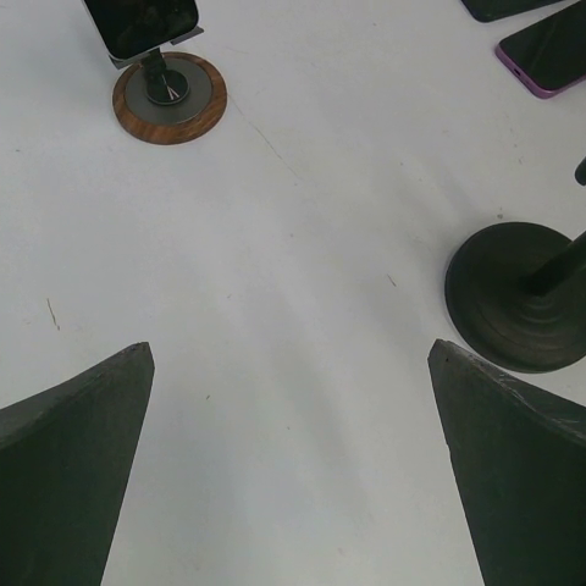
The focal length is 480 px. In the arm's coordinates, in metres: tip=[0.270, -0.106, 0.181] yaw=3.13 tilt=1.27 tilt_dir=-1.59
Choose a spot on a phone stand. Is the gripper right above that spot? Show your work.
Phone stand: pixel (526, 296)
Where the gripper would land: (291, 425)
Offset right in the image ≈ 0.163 m
Offset up in the image ≈ 0.084 m
Image right, in the arm's axes = (cos(yaw), sin(yaw)) = (cos(3.13), sin(3.13)) = (-1.000, 0.012)
Image up, in the arm's axes = (-sin(yaw), cos(yaw)) = (-0.012, -1.000)
Move = offset right × image right + offset up × image up = 0.163 × (-1.000, 0.012) + 0.084 × (-0.012, -1.000) = (-0.164, -0.082) m
Goal = tip + move = (0.270, -0.106) + (-0.164, -0.082) = (0.106, -0.188) m
Length of the move = √((-0.164)² + (-0.082)²) = 0.183 m
Lined up (within 0.02 m)? 0.183 ≥ 0.02, so no
